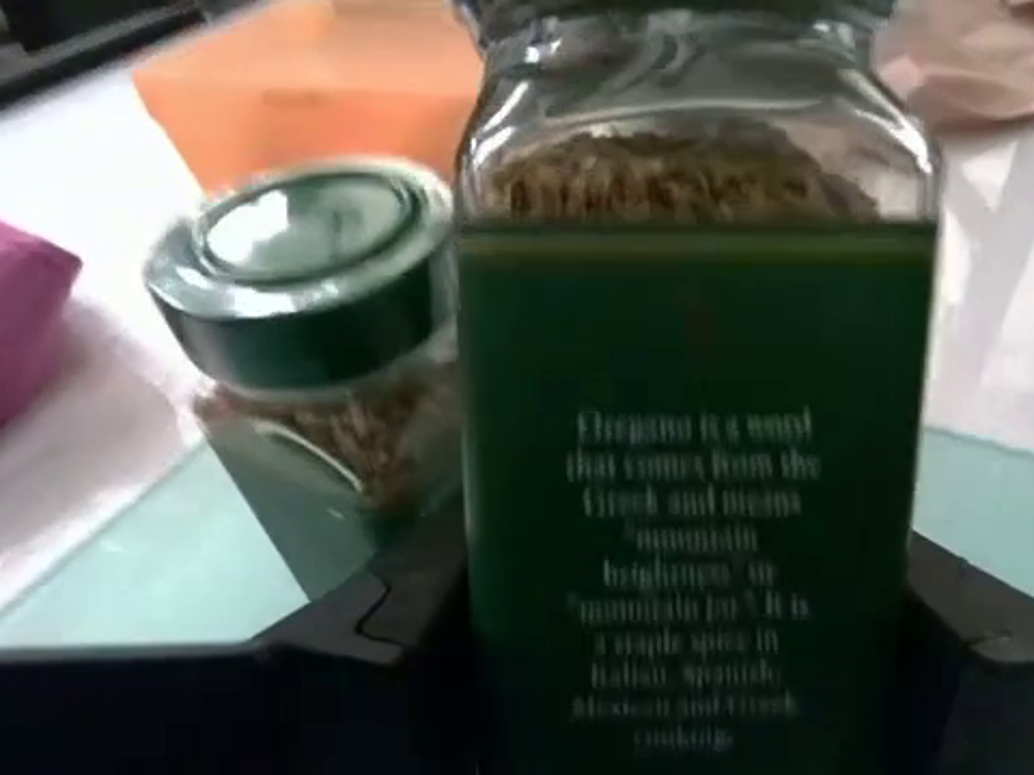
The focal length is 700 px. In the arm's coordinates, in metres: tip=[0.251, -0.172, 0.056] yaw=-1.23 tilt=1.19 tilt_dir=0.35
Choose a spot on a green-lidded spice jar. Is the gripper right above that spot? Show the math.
Green-lidded spice jar: pixel (696, 194)
Spot straight below the gripper: (648, 515)
Gap right in the image ≈ 0.003 m
Gap up in the image ≈ -0.014 m (as if seen from straight overhead; perspective puts the point's pixel above the landing spot)
Image right, in the arm's axes = (cos(yaw), sin(yaw)) = (cos(-1.23), sin(-1.23)) = (0.334, -0.942)
Image up, in the arm's axes = (-sin(yaw), cos(yaw)) = (0.942, 0.334)
Move = gap right × image right + gap up × image up = 0.003 × (0.334, -0.942) + (-0.014) × (0.942, 0.334) = (-0.012, -0.008) m
Goal = tip + move = (0.251, -0.172) + (-0.012, -0.008) = (0.239, -0.180) m
Distance to move = √((-0.012)² + (-0.008)²) = 0.014 m
Lined up (within 0.02 m)? 0.014 < 0.02, so yes
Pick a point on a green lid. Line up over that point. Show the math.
Green lid: pixel (300, 278)
Spot straight below the gripper: (648, 515)
Gap right in the image ≈ -0.047 m
Gap up in the image ≈ 0.014 m
Image right, in the arm's axes = (cos(yaw), sin(yaw)) = (cos(-1.23), sin(-1.23)) = (0.334, -0.942)
Image up, in the arm's axes = (-sin(yaw), cos(yaw)) = (0.942, 0.334)
Move = gap right × image right + gap up × image up = -0.047 × (0.334, -0.942) + 0.014 × (0.942, 0.334) = (-0.003, 0.049) m
Goal = tip + move = (0.251, -0.172) + (-0.003, 0.049) = (0.248, -0.123) m
Distance to move = √((-0.003)² + 0.049²) = 0.049 m
Lined up already (within 0.02 m)? 0.049 ≥ 0.02, so no
